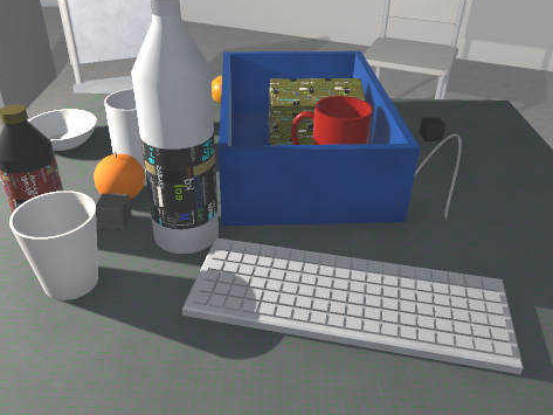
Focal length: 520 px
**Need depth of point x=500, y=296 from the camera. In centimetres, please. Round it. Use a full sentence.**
In this image, the depth of point x=500, y=296 is roughly 61 centimeters.

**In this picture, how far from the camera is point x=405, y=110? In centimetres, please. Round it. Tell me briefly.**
Point x=405, y=110 appears at a camera distance of 105 centimeters.

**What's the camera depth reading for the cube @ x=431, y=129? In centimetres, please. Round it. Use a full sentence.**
The range from the camera to the cube @ x=431, y=129 is 93 centimeters.

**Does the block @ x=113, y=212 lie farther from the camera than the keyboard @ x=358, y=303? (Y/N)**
Y

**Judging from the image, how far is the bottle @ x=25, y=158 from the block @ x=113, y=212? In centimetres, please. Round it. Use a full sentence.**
In the real scene, the bottle @ x=25, y=158 and the block @ x=113, y=212 are separated by 13 centimeters, point to point.

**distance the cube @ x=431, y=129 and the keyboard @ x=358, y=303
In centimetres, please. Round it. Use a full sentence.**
Between the cube @ x=431, y=129 and the keyboard @ x=358, y=303, the distance is 46 centimeters.

